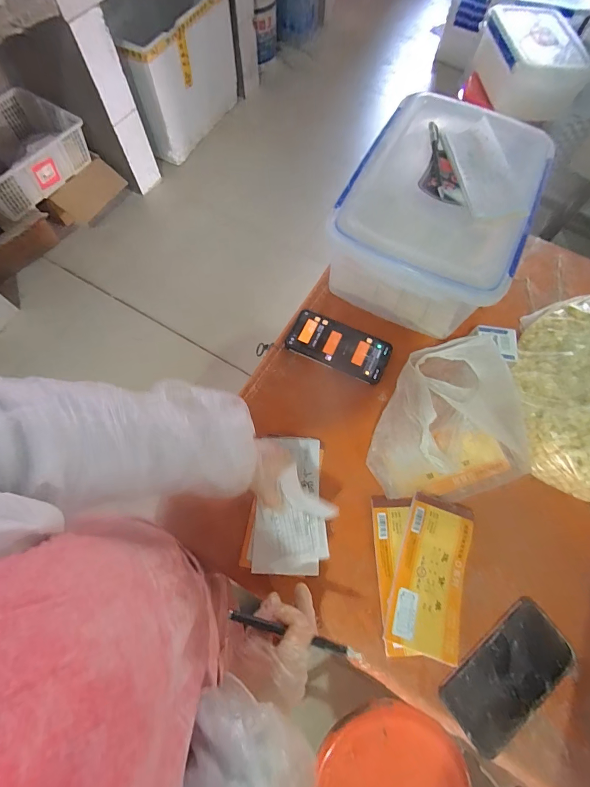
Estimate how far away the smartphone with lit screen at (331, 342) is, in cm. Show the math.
Opposite edges: (291, 326), (386, 366)
Real size across the view ~ 16.4 cm
Size in pixels = sqrt((386 - 291)**2 + (366 - 326)**2) = 103 px
Focal length ~ 350 px
Depth = focal length * real size / size in pixels = 350 * 16.4 / 103 = 55.7 cm
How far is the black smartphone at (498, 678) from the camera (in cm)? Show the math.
Opposite edges: (555, 626), (461, 729)
Real size across the view ~ 16.0 cm
Size in pixels = sqrt((555 - 461)**2 + (729 - 626)**2) = 139 px
Depth = focal length * real size / size in pixels = 350 * 16.0 / 139 = 40.3 cm
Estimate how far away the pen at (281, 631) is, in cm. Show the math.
Opposite edges: (229, 614), (354, 653)
Real size across the view ~ 12.8 cm
Size in pixels = sqrt((354 - 229)**2 + (653 - 614)**2) = 131 px
Depth = focal length * real size / size in pixels = 350 * 12.8 / 131 = 34.2 cm
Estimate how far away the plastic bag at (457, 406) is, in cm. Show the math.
Opposite edges: (456, 338), (456, 497)
Real size across the view ~ 20.3 cm
Size in pixels = 497 - 338 = 159 px
Depth = focal length * real size / size in pixels = 350 * 20.3 / 159 = 44.7 cm
